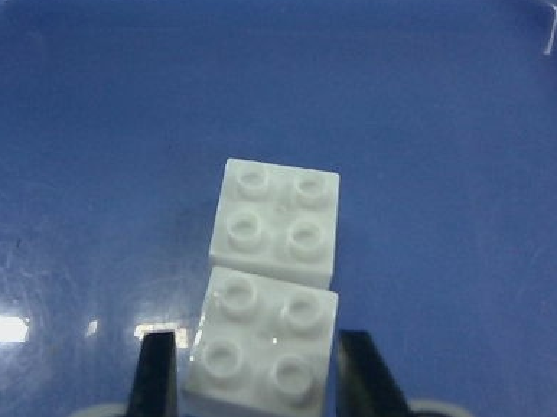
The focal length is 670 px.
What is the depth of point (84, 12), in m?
0.264
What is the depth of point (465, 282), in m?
0.189
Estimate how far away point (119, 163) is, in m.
0.217
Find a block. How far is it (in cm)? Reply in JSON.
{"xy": [256, 375], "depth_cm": 15.6}
